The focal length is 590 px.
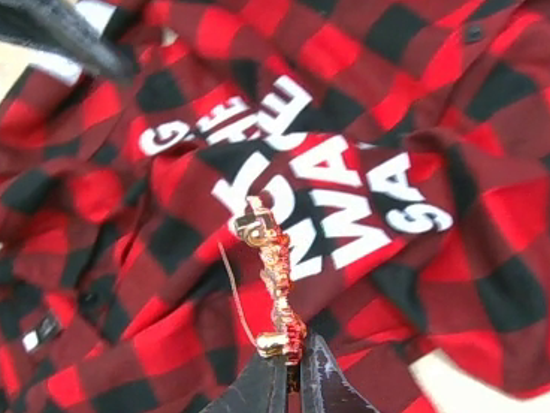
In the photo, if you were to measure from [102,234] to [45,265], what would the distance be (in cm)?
4.7

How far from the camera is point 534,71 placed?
371mm

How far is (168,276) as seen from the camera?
14.57 inches

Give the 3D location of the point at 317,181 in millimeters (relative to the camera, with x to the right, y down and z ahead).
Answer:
(23, -13, 315)

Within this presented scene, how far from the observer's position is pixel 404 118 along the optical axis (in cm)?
40.3

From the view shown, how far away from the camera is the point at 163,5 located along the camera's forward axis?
47.4cm

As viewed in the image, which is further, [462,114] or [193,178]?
[462,114]

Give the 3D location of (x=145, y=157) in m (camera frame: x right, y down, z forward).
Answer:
(-0.093, -0.034, 0.438)

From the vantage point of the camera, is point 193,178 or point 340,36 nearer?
point 193,178

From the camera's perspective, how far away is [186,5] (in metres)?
0.47

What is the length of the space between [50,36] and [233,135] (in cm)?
22.8

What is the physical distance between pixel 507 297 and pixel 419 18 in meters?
0.20

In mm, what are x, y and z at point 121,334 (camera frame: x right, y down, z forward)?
(-93, 77, 353)

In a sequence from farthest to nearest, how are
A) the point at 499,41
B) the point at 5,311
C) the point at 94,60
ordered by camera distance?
the point at 5,311, the point at 499,41, the point at 94,60

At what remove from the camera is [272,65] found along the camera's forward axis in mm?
402

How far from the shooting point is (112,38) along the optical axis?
0.50m

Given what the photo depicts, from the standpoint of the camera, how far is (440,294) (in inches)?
12.85

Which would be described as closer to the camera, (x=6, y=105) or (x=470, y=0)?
(x=470, y=0)

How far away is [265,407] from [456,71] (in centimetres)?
33.0

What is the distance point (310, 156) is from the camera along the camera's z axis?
326 mm

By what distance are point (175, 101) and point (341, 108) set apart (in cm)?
13.2

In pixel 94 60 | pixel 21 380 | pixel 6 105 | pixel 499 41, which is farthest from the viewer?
pixel 6 105

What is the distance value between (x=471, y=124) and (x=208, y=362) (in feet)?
0.74
